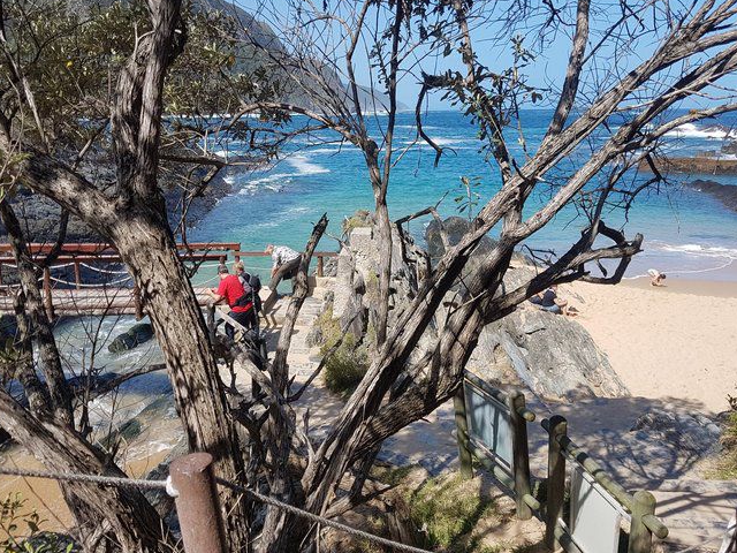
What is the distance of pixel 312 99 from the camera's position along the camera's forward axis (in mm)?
3951

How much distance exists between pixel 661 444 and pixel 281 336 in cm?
523

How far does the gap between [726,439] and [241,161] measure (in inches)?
215

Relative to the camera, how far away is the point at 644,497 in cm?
353

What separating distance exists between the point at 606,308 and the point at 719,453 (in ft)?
31.1

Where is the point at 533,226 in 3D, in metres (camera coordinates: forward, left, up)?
(2.91, -0.77, 0.24)

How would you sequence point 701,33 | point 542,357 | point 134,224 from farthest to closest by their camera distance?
1. point 542,357
2. point 701,33
3. point 134,224

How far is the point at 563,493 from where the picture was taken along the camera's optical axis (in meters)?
4.51

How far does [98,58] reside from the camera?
4.21m

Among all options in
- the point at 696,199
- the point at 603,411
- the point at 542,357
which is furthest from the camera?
the point at 696,199

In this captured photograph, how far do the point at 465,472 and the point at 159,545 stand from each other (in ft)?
12.4

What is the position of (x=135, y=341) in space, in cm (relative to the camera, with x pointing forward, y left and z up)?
(1116, 425, -118)

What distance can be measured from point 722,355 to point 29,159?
1284 centimetres

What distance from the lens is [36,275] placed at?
3522mm

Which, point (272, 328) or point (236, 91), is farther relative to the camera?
point (272, 328)

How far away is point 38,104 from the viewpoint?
12.6 ft

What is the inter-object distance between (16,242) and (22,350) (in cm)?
69

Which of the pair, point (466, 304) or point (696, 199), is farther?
point (696, 199)

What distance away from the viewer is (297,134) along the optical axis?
3.71 metres

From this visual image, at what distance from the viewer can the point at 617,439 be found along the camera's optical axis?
706 cm

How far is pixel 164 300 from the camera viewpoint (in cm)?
251

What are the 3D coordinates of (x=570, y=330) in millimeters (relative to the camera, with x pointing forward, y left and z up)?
(10941, -3547, -940)

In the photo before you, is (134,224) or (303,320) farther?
(303,320)
